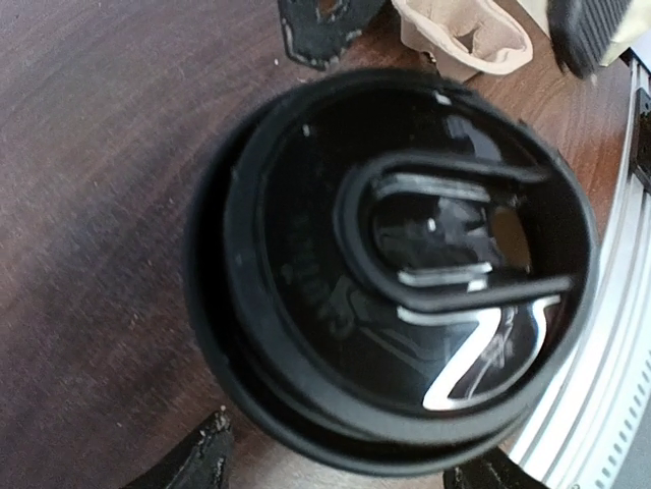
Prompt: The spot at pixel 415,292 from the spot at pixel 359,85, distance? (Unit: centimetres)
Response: 4.1 cm

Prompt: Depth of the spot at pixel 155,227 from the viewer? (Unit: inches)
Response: 6.5 in

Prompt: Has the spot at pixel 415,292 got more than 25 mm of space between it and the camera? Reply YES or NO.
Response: YES

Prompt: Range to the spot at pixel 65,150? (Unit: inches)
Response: 6.5 in

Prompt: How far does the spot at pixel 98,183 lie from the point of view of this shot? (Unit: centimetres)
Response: 16.5 cm

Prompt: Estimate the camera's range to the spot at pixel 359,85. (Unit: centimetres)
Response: 6.1 cm

